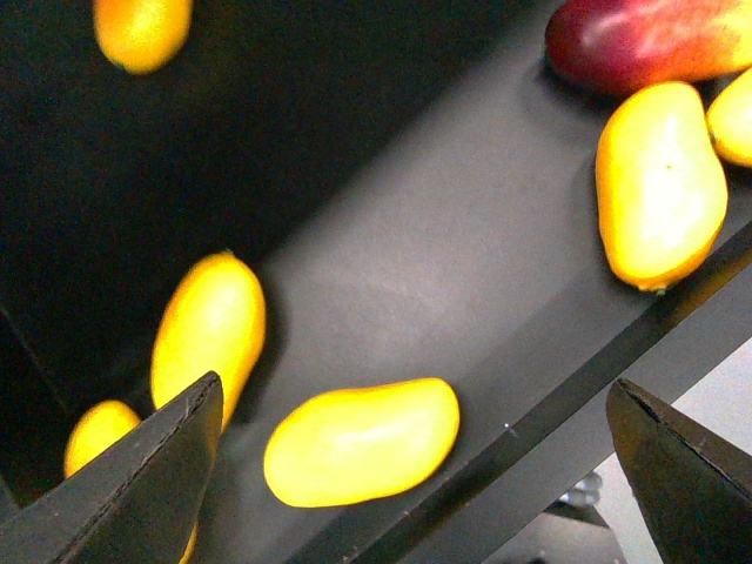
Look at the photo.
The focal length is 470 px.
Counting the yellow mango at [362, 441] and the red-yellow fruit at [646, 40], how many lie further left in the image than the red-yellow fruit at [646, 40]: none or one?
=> one
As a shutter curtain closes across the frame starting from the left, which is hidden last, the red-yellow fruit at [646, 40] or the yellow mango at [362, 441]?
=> the red-yellow fruit
